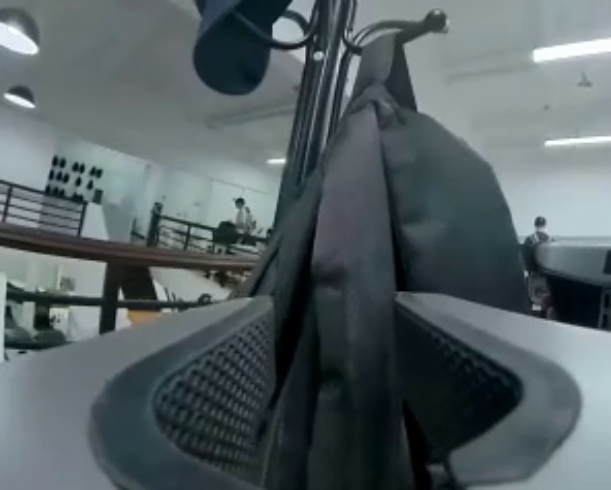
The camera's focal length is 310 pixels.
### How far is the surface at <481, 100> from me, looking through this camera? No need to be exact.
404 centimetres

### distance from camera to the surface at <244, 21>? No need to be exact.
25 centimetres

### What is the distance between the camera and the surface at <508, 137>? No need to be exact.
502 centimetres

